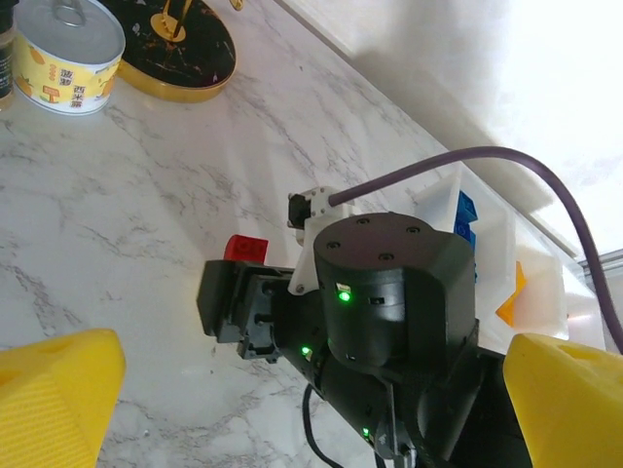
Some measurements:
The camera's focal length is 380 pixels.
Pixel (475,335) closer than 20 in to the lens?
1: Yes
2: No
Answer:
1
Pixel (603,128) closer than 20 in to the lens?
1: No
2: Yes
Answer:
1
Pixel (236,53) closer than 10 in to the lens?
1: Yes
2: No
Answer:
2
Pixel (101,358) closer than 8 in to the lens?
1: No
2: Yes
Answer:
2
